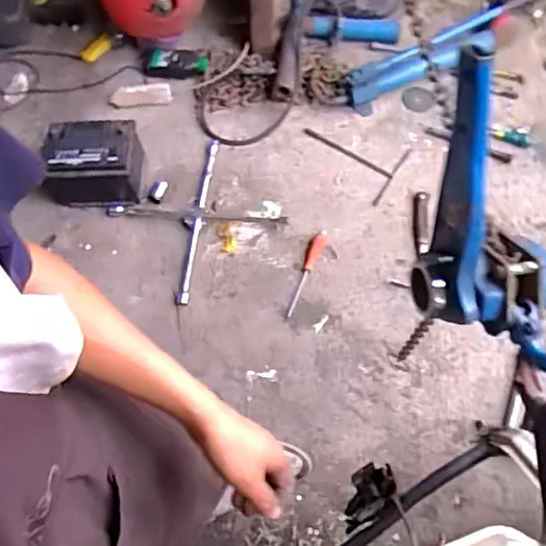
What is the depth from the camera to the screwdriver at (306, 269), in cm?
162.5
